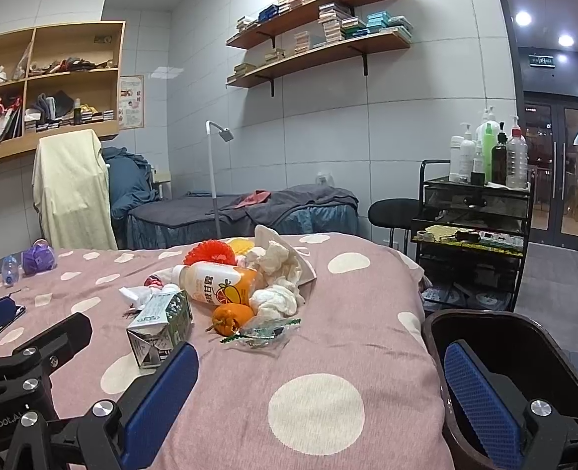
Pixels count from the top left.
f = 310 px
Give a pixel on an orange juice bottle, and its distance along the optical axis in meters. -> (215,282), 0.42 m
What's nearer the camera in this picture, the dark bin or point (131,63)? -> The dark bin.
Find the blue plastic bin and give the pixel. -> Blue plastic bin not found.
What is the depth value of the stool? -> 1.26 m.
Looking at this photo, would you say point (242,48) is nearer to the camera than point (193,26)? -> Yes.
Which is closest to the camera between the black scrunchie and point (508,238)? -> Black scrunchie not found.
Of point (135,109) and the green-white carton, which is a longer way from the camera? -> Point (135,109).
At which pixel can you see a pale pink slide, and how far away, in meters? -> Not in frame.
